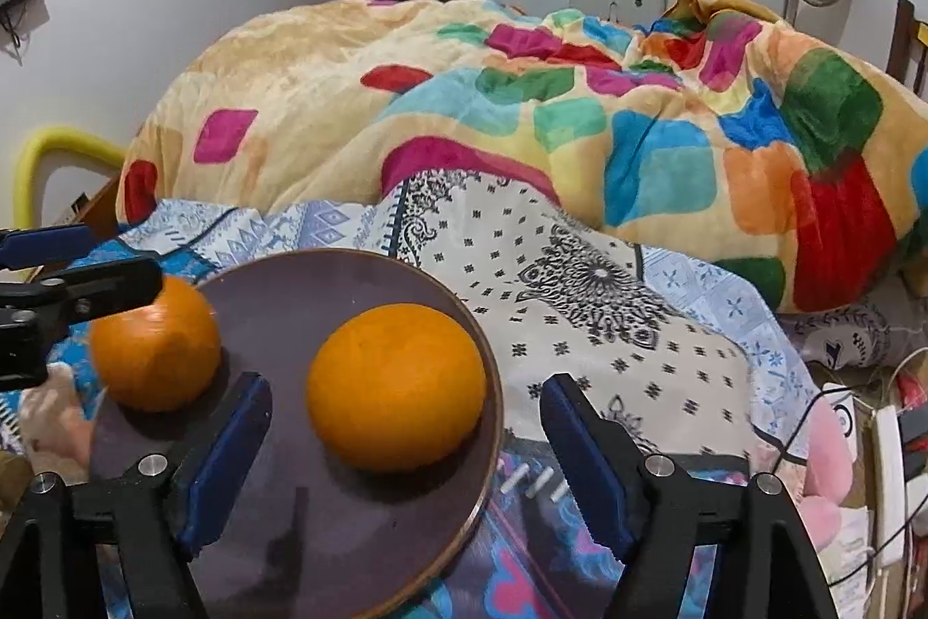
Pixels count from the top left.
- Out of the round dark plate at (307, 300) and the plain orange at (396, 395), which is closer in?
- The plain orange sits closer.
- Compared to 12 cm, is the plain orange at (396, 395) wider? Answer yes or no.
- no
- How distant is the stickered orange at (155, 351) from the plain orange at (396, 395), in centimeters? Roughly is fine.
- Just about 11 cm.
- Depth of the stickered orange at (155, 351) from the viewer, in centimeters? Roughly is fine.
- I'd estimate 15 cm.
